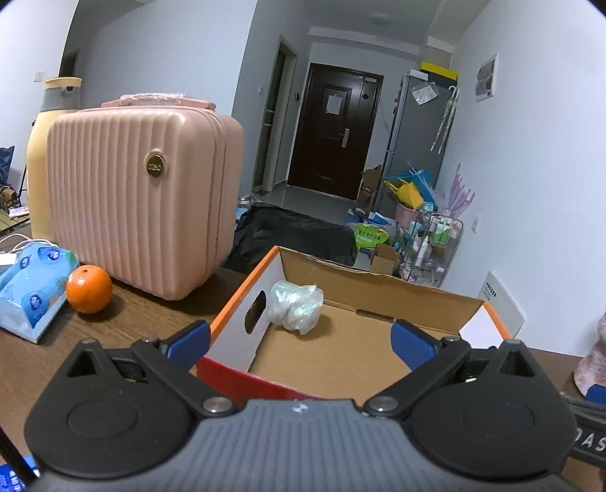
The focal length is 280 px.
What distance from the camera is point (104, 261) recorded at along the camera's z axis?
319mm

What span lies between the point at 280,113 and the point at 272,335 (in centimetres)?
380.2

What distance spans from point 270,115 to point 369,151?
170.0 centimetres

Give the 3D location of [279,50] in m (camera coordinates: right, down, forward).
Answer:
(-0.280, -2.541, 2.886)

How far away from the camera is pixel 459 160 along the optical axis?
194.4 cm

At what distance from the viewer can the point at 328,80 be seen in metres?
3.867

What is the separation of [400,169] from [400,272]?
1.135 metres

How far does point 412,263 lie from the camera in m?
1.863

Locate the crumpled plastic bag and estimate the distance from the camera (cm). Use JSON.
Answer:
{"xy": [295, 306], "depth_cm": 31.4}

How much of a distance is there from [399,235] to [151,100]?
2275 millimetres

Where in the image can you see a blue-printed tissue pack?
[32,287]

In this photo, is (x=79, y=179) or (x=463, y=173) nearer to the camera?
(x=79, y=179)

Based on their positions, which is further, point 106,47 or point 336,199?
point 336,199

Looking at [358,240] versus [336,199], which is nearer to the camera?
[358,240]

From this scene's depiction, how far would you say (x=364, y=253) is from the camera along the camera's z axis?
7.658 ft

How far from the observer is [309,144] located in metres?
4.337

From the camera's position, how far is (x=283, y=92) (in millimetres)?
3446

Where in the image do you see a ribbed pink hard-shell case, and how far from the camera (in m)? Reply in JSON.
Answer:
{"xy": [140, 204], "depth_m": 0.272}

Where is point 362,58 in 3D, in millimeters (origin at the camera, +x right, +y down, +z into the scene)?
(946, -3031, 3570)

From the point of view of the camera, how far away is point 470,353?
3.34 inches
